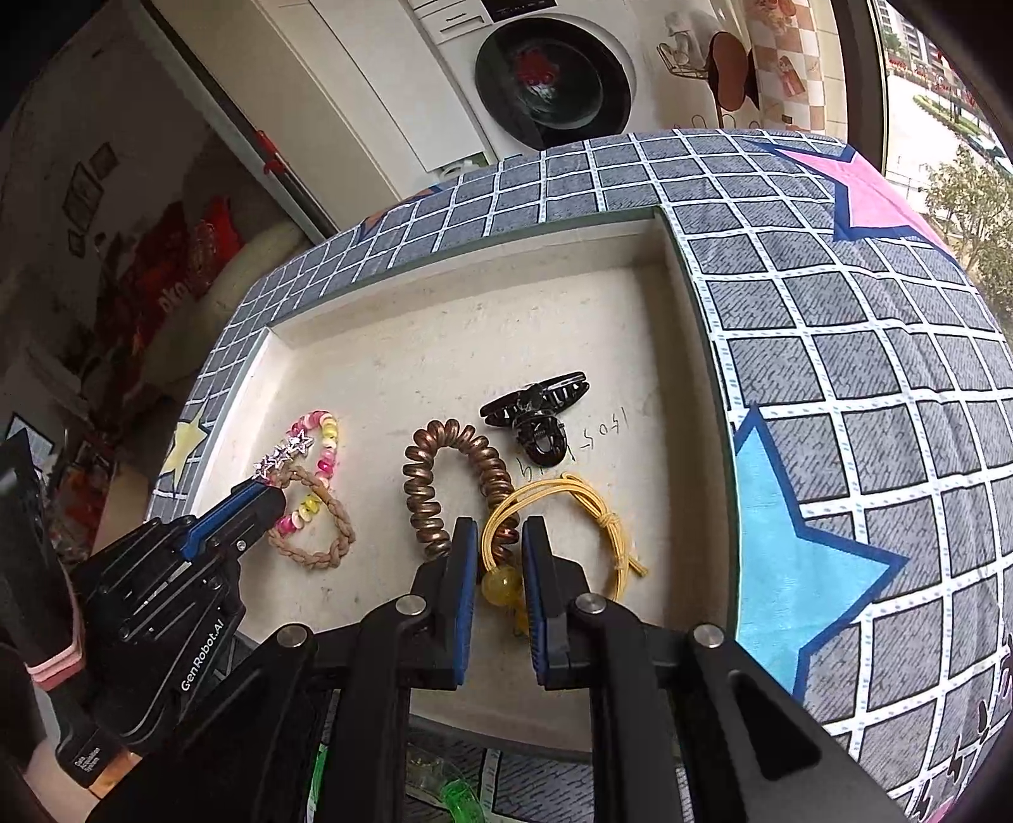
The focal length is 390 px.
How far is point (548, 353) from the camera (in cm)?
17.3
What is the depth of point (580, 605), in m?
0.073
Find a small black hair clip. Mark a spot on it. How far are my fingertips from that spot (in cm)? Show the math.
Where the fingertips would meet: pixel (499, 539), depth ≈ 12.9 cm
Small black hair clip: pixel (529, 409), depth ≈ 14.0 cm
Forward = object depth − fingertip depth = 14.0 − 12.9 = 1.1 cm
Right of the fingertips ≈ 1.1 cm
Down from the fingertips ≈ -4.4 cm
Distance = √(forward² + right² + down²) = √(1.1² + 1.1² + (-4.4)²) = 4.7 cm
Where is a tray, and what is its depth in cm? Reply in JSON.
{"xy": [430, 341], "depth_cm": 21.1}
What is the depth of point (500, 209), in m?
0.267
